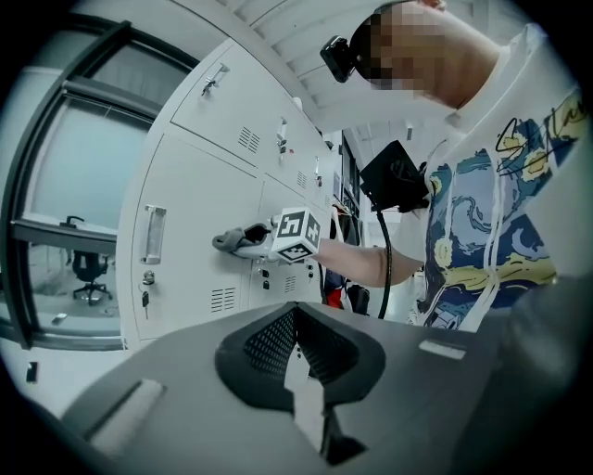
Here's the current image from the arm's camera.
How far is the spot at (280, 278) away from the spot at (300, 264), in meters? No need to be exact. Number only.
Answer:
0.13
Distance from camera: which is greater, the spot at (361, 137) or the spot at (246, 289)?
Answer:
spot at (361, 137)
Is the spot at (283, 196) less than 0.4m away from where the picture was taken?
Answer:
No
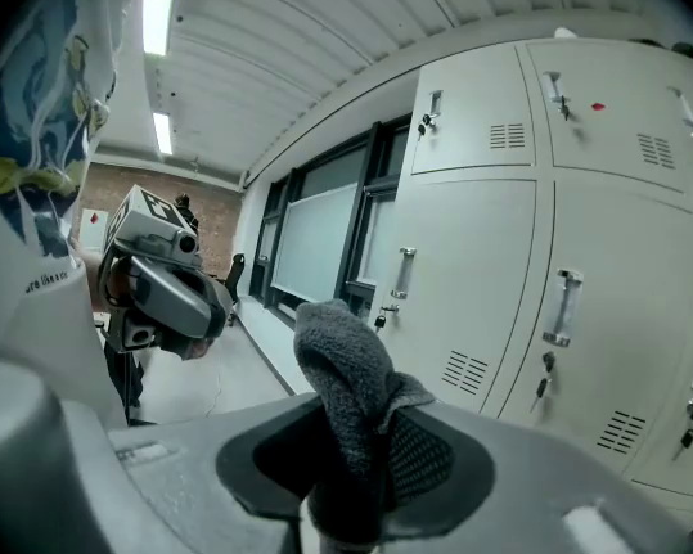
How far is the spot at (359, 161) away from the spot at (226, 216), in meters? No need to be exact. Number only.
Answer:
3.38
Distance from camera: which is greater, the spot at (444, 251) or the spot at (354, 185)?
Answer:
spot at (354, 185)
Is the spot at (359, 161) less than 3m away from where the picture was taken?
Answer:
Yes
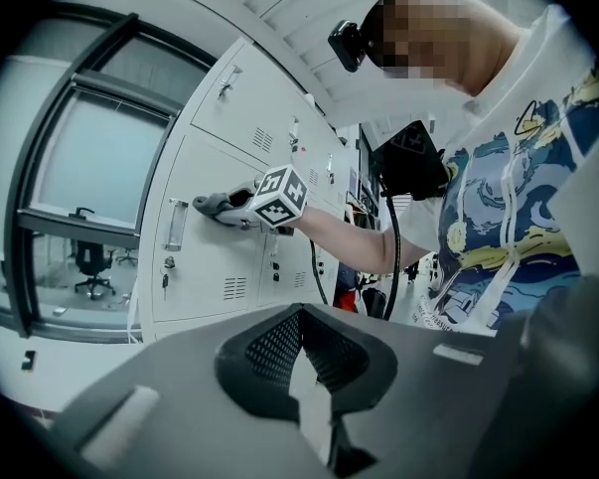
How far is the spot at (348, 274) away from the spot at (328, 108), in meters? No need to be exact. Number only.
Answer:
1.68
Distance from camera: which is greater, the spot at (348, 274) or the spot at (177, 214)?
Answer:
spot at (348, 274)
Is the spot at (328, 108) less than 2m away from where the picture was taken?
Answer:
Yes
